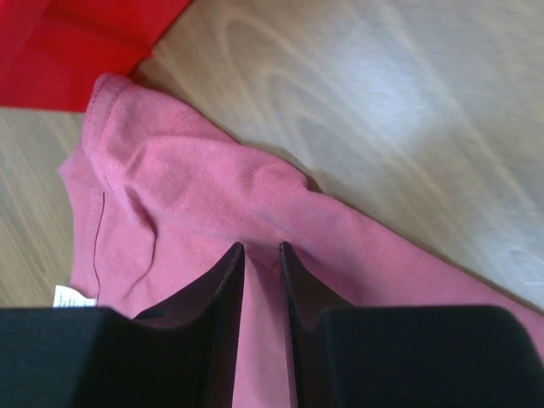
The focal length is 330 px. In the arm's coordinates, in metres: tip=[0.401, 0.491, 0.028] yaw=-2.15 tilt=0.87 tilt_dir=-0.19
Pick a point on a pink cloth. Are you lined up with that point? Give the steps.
Pink cloth: at (212, 187)
Where the gripper would land if lowered vertically: (263, 248)
Error right in the picture ≈ -0.023 m
Error up in the picture ≈ 0.028 m
Picture right, in the arm's axes = (cos(yaw), sin(yaw)) = (cos(-2.15), sin(-2.15)) = (-0.547, -0.837)
Picture up, in the arm's axes = (-sin(yaw), cos(yaw)) = (0.837, -0.547)
Move = error right · picture right + error up · picture up = -0.023 · (-0.547, -0.837) + 0.028 · (0.837, -0.547) = (0.036, 0.004) m
New position = tip + move = (0.401, 0.491) + (0.036, 0.004) = (0.437, 0.495) m
Distance to move = √(0.036² + 0.004²) = 0.036 m
Lined up (within 0.02 m)? 0.036 ≥ 0.02, so no
